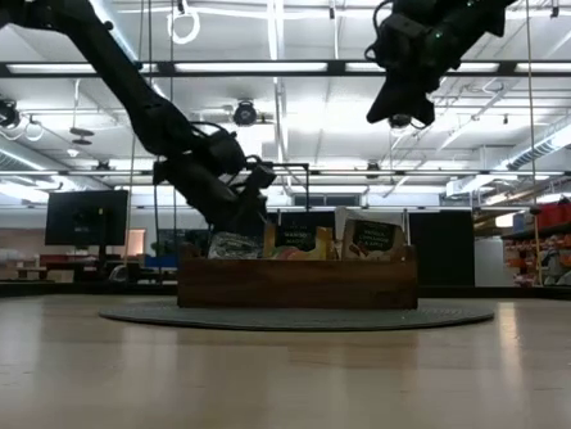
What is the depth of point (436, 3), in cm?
57.6
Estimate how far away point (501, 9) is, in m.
0.540
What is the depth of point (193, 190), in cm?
61.9
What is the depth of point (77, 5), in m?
0.532
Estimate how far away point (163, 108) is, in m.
0.596
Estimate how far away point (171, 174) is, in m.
0.629
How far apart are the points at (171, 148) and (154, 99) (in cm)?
7.1
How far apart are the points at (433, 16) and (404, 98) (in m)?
0.138
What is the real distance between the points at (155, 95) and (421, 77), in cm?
36.8
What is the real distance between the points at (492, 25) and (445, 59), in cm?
8.2
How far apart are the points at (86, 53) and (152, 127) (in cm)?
12.5
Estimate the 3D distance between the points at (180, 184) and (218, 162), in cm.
7.3
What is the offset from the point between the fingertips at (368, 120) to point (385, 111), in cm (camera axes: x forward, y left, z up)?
-1.2, -2.0, 0.9
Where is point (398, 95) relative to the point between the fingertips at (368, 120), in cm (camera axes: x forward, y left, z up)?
-2.5, -3.4, 2.6
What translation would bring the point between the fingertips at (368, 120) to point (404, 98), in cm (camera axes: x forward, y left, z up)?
-2.1, -4.4, 2.3
